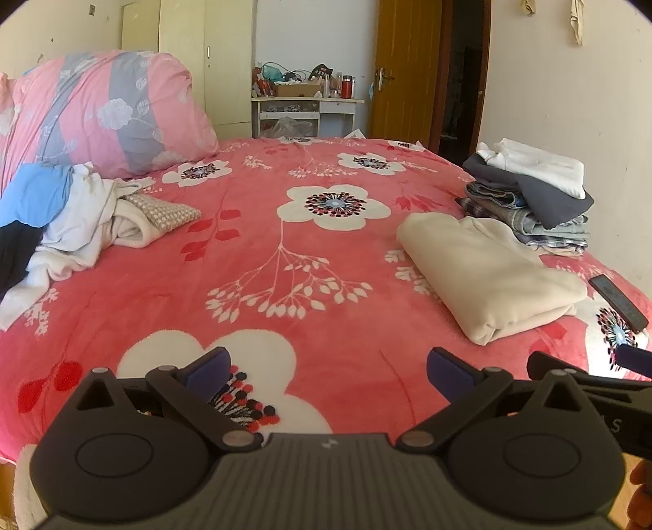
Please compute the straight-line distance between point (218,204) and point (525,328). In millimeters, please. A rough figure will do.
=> 633
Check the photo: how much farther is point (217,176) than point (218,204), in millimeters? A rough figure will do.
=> 175
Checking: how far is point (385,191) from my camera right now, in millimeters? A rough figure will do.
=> 726
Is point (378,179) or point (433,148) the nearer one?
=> point (378,179)
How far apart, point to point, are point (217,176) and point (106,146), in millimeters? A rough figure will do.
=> 380
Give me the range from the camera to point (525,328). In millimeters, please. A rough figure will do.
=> 317
